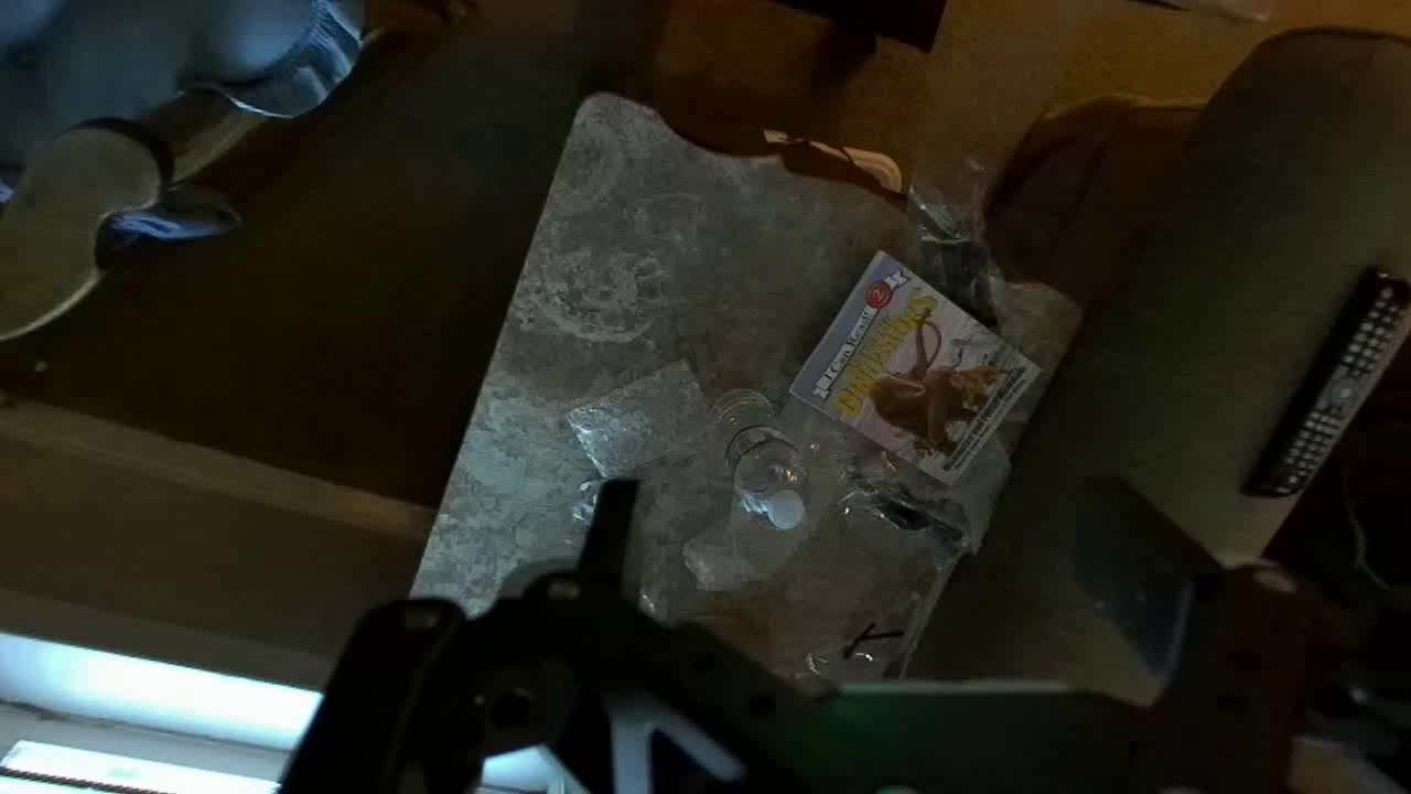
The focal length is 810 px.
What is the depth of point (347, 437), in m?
1.327
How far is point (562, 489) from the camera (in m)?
0.793
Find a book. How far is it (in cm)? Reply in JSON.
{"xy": [913, 373], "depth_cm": 78.2}
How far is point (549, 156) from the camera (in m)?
1.217
